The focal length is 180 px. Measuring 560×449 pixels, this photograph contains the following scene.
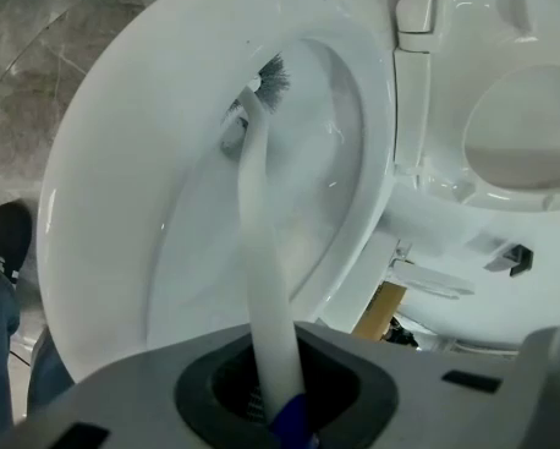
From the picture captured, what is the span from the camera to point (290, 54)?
162 mm

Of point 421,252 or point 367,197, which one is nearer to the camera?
point 367,197

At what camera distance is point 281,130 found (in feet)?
1.043

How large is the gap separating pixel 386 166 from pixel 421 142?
63mm

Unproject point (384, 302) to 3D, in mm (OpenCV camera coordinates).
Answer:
(897, 671, 1396)

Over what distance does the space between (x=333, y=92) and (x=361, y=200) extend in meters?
0.176

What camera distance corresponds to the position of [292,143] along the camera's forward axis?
1.083 feet

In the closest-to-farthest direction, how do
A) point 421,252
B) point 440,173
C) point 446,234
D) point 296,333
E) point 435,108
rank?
point 296,333
point 435,108
point 440,173
point 446,234
point 421,252

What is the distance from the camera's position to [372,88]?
18.1 cm

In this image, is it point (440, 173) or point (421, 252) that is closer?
point (440, 173)

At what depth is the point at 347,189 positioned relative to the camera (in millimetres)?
313

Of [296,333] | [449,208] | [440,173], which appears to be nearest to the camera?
[296,333]

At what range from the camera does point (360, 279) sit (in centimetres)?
96.2

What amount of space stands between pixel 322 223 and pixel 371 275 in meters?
0.806

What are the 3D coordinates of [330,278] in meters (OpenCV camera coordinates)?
(0.077, 0.082, 0.270)

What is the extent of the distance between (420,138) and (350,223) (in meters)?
0.167

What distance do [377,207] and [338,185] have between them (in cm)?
8.0

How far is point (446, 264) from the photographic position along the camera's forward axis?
108.7 centimetres

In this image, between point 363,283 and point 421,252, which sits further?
point 421,252

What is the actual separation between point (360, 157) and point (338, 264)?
0.585 ft

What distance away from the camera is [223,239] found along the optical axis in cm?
29.1

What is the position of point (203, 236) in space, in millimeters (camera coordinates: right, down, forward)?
(-118, 19, 273)

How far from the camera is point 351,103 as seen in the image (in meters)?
0.226
